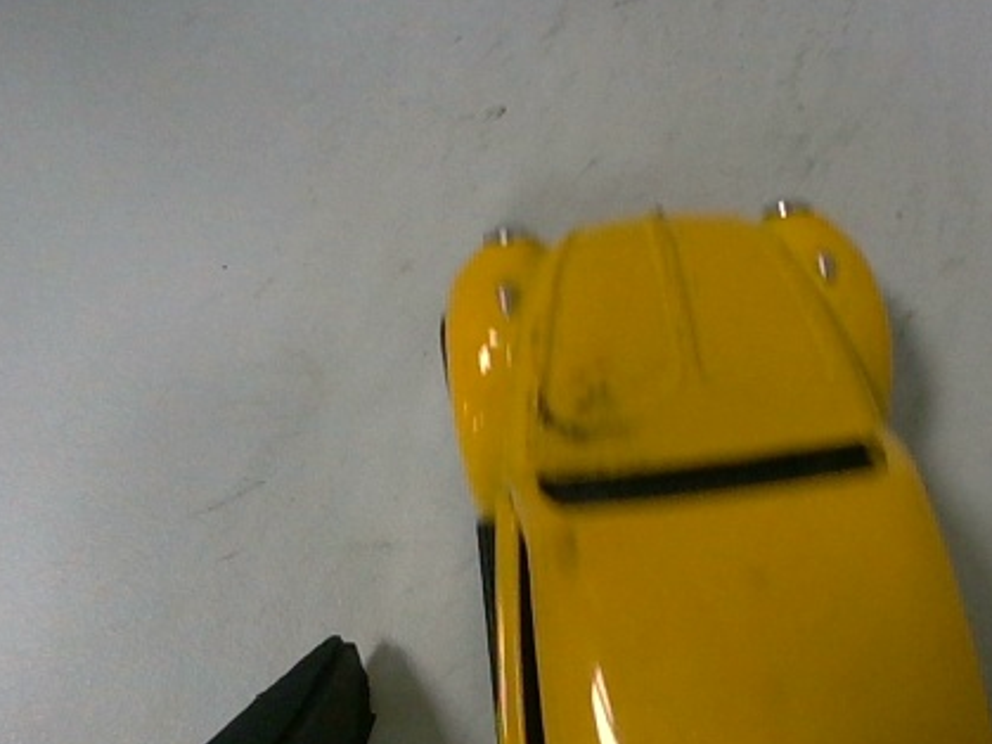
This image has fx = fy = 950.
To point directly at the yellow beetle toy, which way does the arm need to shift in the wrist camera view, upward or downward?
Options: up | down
up
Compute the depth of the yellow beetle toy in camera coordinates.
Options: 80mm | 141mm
80mm
